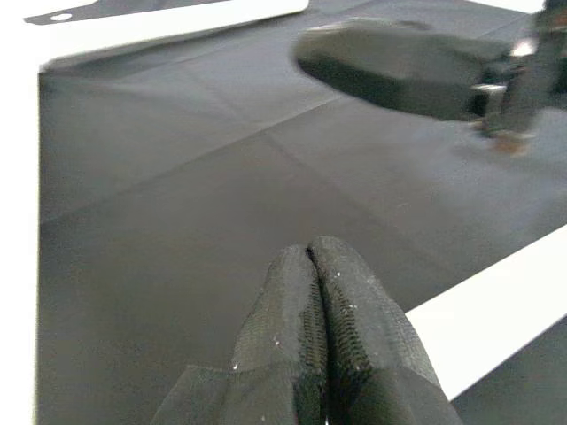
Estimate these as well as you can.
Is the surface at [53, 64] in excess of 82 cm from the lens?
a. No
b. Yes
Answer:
a
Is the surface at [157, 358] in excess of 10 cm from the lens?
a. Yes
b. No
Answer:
a
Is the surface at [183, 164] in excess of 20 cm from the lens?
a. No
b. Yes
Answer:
b
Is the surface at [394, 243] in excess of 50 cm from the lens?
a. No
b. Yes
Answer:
a
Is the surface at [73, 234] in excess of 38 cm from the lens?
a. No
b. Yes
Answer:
a
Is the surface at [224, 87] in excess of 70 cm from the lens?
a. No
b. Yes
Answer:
a
